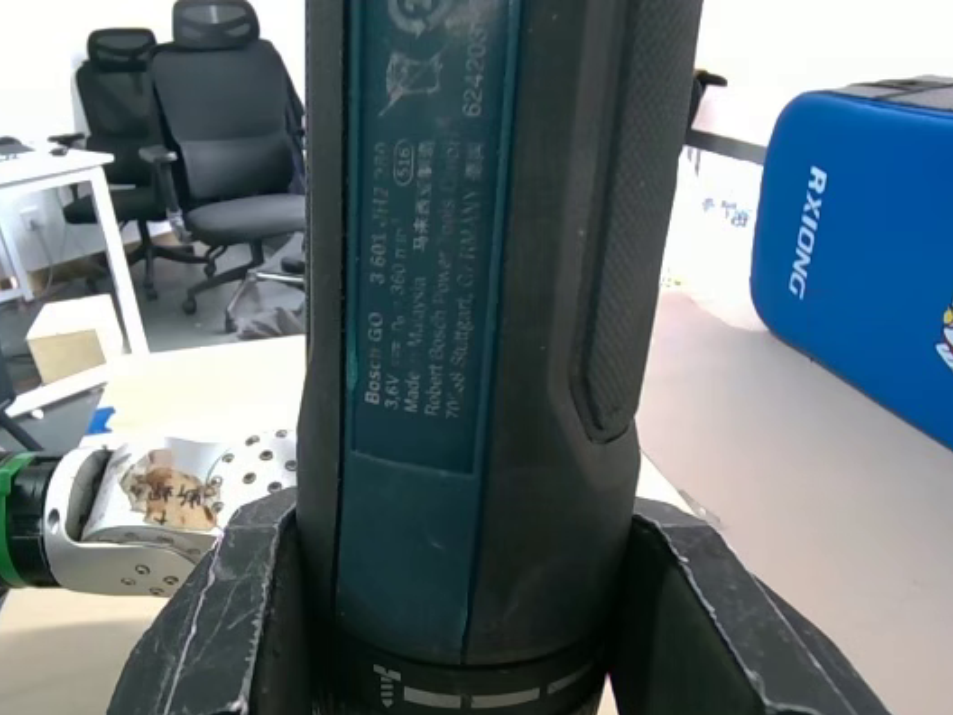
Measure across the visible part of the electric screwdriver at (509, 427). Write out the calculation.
True span ≈ 3.2 cm
Endpoints: (300, 422), (634, 430)
Span in the image = √((634 - 300)² + (430 - 422)²) = 334 px
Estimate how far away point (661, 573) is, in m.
0.072
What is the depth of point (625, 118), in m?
0.058
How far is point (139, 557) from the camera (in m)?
0.264
